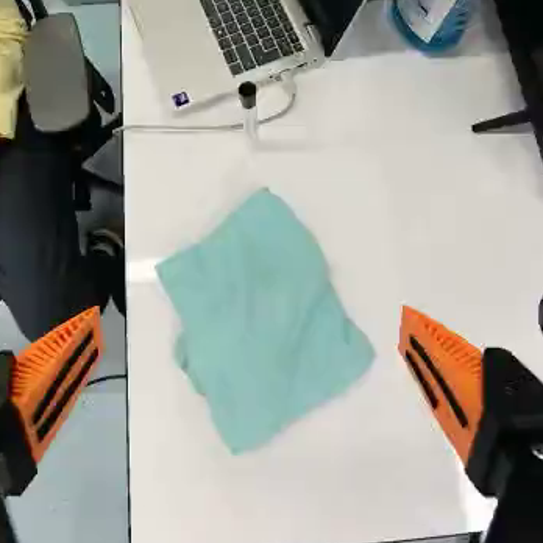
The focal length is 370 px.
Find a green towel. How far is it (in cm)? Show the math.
Pixel: (270, 320)
Opposite edges: (208, 235), (310, 410)
Apparent size = √((310 − 208)² + (410 − 235)²) = 203 px
Actual size ≈ 22.2 cm
Distance from the camera = focal length × actual size ÷ apparent size = 370 × 22.2 ÷ 203 = 40.5 cm
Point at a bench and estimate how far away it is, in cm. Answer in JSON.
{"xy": [200, 515], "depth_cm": 38.1}
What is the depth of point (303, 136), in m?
0.477
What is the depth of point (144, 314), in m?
0.430
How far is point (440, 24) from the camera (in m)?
0.447
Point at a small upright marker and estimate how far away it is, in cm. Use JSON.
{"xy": [248, 110], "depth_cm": 39.2}
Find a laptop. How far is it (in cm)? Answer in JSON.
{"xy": [200, 16], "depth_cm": 51.7}
